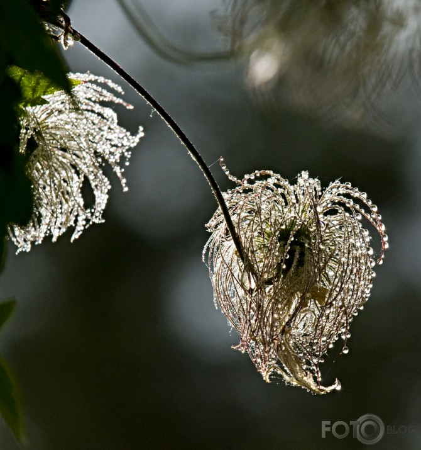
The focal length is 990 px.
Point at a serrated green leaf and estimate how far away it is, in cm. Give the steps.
Pixel: (34, 85)
Endpoints: (7, 73), (79, 84)
Size in the image = √((79 - 7)² + (84 - 73)²) = 73 px
True size ≈ 1.8 cm
Distance = focal length · true size / size in the image = 990 · 1.8 / 73 = 24.4 cm
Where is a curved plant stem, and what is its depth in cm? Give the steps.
Pixel: (174, 129)
Endpoints: (72, 28), (249, 267)
Size in the image = √((249 - 72)² + (267 - 28)²) = 297 px
True size ≈ 8.0 cm
Distance = focal length · true size / size in the image = 990 · 8.0 / 297 = 26.7 cm
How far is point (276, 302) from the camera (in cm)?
32.6
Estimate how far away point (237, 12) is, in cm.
34.5
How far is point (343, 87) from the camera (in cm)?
37.0
